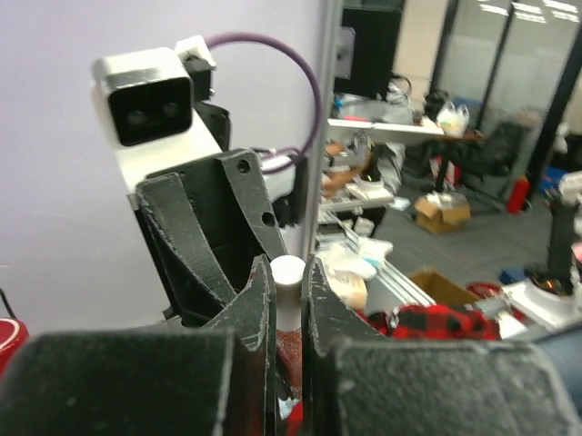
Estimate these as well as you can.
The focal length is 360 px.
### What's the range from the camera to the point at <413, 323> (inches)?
I'd say 29.0 inches.

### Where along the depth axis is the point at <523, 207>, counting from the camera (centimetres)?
Maybe 387.5 centimetres.

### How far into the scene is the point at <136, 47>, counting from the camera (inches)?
Estimated at 24.0 inches.

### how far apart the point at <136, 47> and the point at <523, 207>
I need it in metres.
Looks like 4.282 metres.

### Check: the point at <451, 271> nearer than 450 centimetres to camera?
Yes

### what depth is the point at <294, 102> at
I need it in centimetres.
Maybe 77.2 centimetres.

